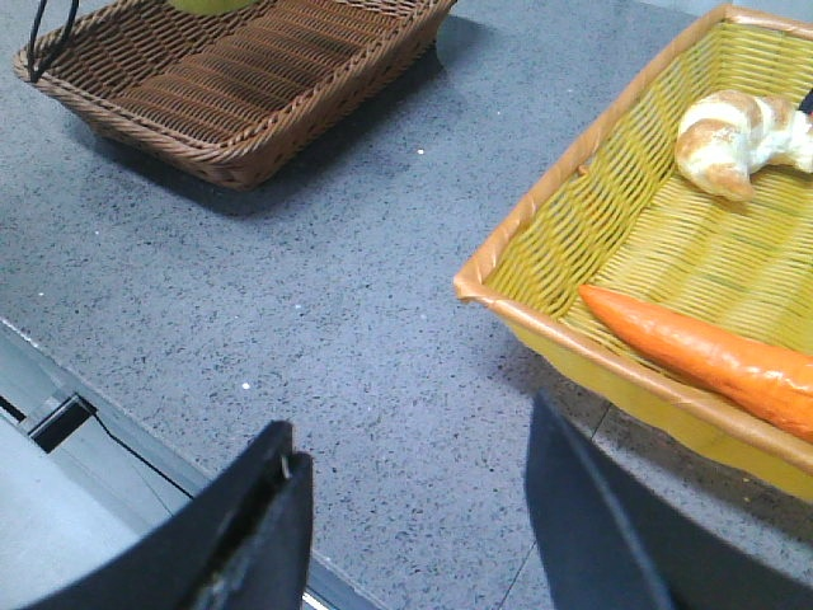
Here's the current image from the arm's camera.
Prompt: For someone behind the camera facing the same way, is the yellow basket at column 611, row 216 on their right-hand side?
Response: yes

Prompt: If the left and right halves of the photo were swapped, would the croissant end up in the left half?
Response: yes

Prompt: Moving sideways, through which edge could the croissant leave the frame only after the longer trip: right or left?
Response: left

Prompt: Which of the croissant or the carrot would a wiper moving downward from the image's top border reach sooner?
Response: the croissant

